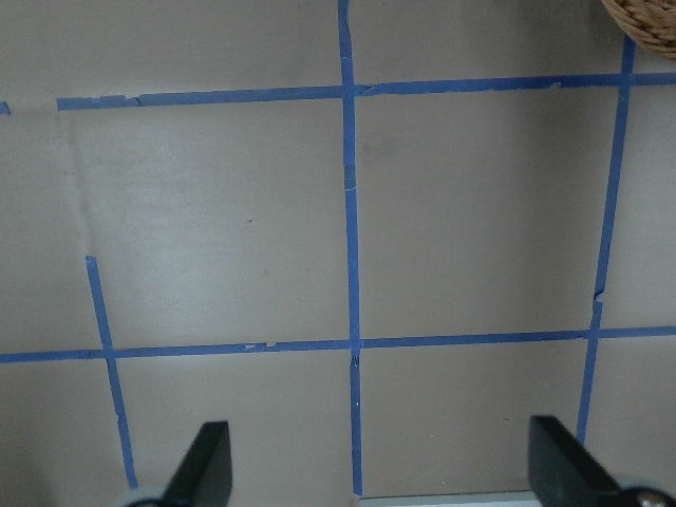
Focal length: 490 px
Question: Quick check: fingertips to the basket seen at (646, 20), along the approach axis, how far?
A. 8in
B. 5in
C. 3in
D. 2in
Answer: A

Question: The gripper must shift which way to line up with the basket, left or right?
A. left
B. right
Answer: B

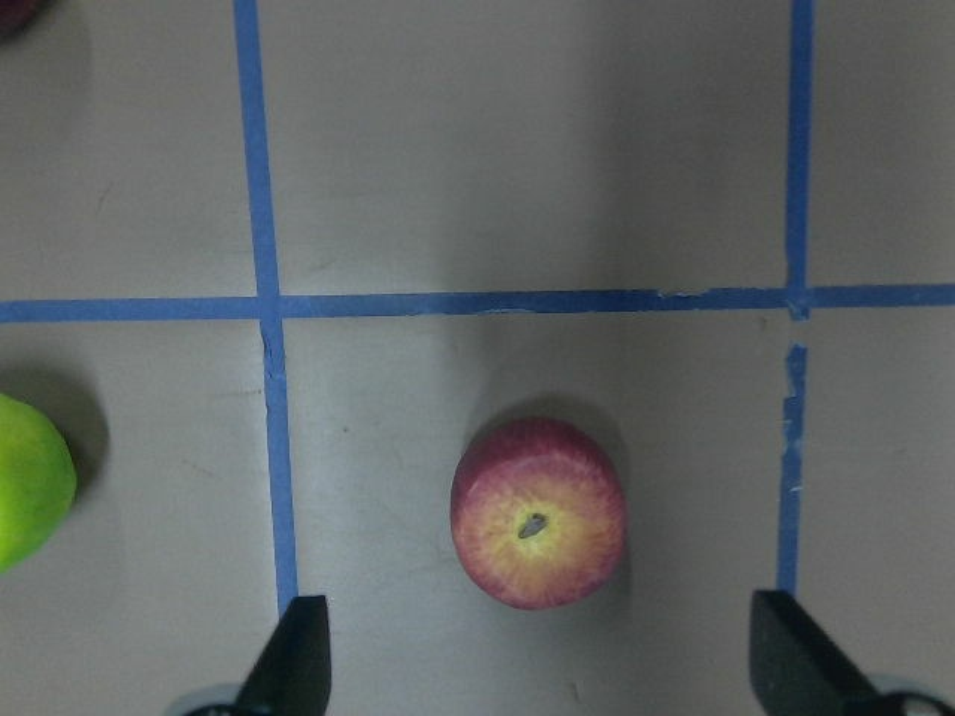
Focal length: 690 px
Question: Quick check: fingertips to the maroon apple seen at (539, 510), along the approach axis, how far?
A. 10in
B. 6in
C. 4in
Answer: C

